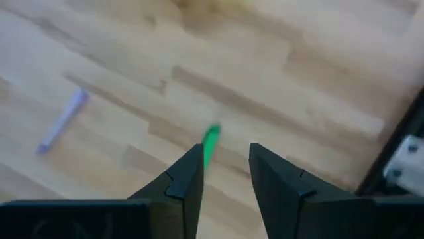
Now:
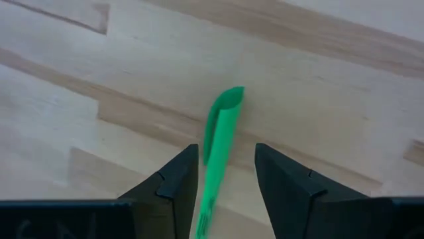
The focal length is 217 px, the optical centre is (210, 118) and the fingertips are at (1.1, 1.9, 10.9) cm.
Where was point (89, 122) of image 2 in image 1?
[142, 132]
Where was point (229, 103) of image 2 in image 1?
[214, 131]
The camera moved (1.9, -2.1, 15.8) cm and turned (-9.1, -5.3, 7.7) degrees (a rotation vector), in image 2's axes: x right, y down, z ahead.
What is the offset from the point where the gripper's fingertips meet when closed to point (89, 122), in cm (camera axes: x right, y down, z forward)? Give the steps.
Same point in image 1: (142, 132)
Lens distortion: small
Without the rotation = (142, 132) rotated by (9.1, 5.3, -7.7) degrees = (164, 105)
Parallax in x = 164 - 89 = 75 px
Pixels from centre = 164 - 210 = -46 px
Depth = (focal length × move right - pixels from centre × move ahead) / parallax = (217 × 1.9 - (-46) × 15.8) / 75 = (412.3 - (-726.8)) / 75 = 1139.1 / 75 = 15.2 cm
Right of the camera = (x - centre x) × depth / focal length = (89 - 210) × 15.2 / 217 = -8.5 cm
Down from the camera = (y - centre y) × depth / focal length = (122 - 118) × 15.2 / 217 = 0.3 cm
Offset = (right, down, depth) - fingertips = (-8.5, 0.3, 15.2) - (1.1, 1.9, 10.9) = (-9.6, -1.6, 4.3) cm
Would closing now pinch that exact spot? no
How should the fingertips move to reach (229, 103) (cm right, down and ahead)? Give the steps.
Same point in image 1: (214, 131)
Lens distortion: small
Without the rotation = (214, 131) rotated by (9.1, 5.3, -7.7) degrees = (234, 94)
Parallax in y = 94 - 103 = -9 px, too small to triangulate
Depth by eye ≈ 12.0 cm
Right of the camera = (x - centre x) × depth / focal length = (229 - 210) × 12.0 / 217 = 1.1 cm
Down from the camera = (y - centre y) × depth / focal length = (103 - 118) × 12.0 / 217 = -0.8 cm
Offset = (right, down, depth) - fingertips = (1.1, -0.8, 12.0) - (1.1, 1.9, 10.9) = (0.0, -2.7, 1.1) cm
Would closing now pinch that exact spot? no
